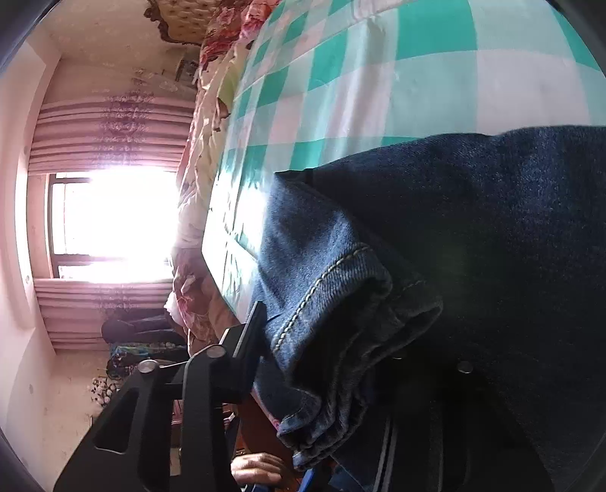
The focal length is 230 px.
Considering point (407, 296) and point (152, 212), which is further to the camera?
point (152, 212)

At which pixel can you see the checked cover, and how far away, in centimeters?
(379, 76), 11.2 centimeters

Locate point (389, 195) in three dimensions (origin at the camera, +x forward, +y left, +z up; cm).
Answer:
(9.9, -3.8, 2.6)

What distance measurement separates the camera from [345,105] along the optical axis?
0.140m

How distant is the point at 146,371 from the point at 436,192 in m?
0.129

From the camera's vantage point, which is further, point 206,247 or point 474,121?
point 206,247

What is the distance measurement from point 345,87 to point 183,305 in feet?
2.277

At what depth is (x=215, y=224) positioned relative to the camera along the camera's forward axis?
1.355ft

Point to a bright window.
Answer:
(110, 220)

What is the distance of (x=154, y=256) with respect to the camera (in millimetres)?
2219

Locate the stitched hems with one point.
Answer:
(341, 303)

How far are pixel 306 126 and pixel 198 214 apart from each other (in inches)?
19.61

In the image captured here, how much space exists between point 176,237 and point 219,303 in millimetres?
244

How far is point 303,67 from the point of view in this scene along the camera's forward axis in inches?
7.49

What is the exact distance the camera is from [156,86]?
1608 millimetres

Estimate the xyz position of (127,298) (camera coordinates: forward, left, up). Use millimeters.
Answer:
(1869, 1823, -473)

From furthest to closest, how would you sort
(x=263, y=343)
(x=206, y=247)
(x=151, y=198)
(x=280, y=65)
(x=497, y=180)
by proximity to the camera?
1. (x=151, y=198)
2. (x=206, y=247)
3. (x=280, y=65)
4. (x=263, y=343)
5. (x=497, y=180)

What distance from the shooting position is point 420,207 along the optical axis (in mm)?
88

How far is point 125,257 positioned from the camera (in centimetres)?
200.4

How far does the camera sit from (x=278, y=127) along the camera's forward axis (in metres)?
0.226

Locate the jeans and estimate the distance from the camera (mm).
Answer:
(474,227), 71 mm
